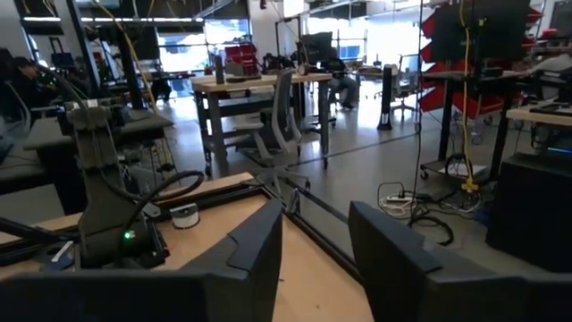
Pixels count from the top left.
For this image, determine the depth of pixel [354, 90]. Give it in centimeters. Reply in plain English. Measured from the camera, pixel [354, 90] is 531.7 centimeters away.
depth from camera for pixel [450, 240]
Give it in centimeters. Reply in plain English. The depth of pixel [450, 240] is 200.4 centimeters.
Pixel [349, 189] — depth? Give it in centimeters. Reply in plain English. The depth of pixel [349, 189] is 269.8 centimeters.
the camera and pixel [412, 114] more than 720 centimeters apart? No.
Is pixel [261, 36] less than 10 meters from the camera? Yes.
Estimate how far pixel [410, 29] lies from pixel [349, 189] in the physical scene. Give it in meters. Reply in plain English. The distance of pixel [349, 189] from pixel [410, 29] is about 3.483 meters.
